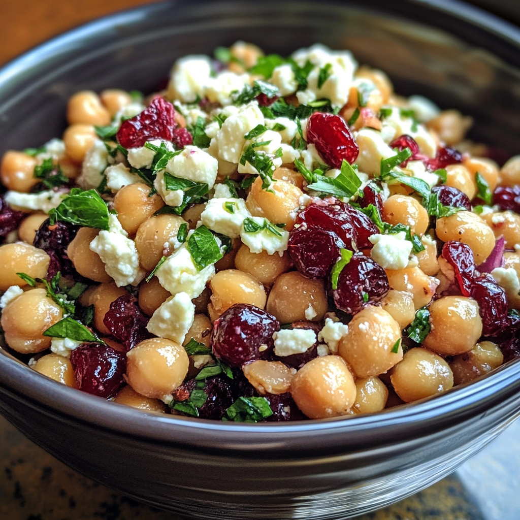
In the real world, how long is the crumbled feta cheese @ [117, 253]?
1.3 centimetres

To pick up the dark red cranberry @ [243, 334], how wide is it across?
1.0 centimetres

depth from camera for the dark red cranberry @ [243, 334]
14.2 centimetres

